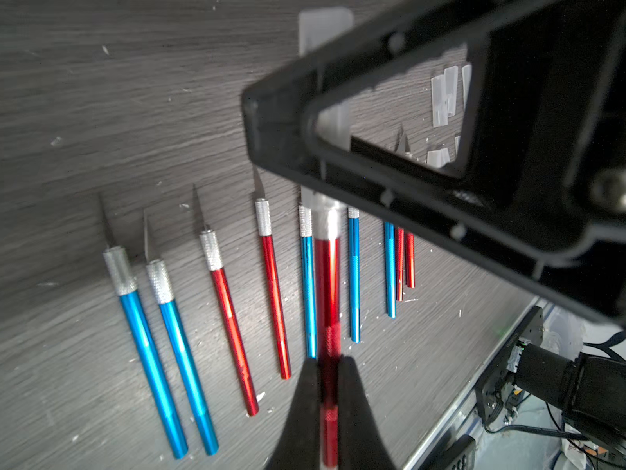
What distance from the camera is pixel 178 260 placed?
141 mm

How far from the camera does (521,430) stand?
432 mm

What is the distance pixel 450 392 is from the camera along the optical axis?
31.2cm

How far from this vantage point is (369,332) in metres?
0.225

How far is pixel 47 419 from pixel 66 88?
0.437ft

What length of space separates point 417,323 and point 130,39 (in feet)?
0.935

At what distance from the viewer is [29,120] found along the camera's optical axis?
0.107m

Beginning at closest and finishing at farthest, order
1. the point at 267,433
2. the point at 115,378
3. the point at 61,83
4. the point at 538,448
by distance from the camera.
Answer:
the point at 61,83
the point at 115,378
the point at 267,433
the point at 538,448

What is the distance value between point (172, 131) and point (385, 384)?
25.1cm

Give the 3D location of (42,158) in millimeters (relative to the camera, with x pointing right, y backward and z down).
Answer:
(-109, -110, -29)

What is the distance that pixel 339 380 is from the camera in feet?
0.268

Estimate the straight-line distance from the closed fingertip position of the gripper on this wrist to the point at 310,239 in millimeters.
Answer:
90

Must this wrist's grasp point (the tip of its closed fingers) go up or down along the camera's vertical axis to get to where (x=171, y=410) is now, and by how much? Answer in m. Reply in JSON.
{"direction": "down", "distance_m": 0.039}

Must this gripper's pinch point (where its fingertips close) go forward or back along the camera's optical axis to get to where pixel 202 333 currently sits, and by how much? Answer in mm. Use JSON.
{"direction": "forward", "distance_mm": 56}

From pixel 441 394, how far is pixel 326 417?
0.288m

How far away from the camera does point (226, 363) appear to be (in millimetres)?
163

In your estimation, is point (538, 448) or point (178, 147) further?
point (538, 448)

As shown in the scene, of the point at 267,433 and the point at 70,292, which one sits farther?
the point at 267,433

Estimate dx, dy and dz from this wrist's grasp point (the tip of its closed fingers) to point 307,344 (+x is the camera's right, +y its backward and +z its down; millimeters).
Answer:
(-8, -91, 24)

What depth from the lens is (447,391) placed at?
308 millimetres

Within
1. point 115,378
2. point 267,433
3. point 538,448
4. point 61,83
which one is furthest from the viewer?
point 538,448

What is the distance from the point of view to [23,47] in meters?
0.103

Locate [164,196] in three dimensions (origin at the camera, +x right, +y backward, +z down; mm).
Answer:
(-74, -134, -19)

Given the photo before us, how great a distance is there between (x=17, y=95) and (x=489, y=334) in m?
0.463

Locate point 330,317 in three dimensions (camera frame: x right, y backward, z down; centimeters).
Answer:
(0.5, -7.2, 2.1)

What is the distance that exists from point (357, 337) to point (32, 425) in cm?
17.9

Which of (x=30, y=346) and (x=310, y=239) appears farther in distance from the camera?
(x=310, y=239)
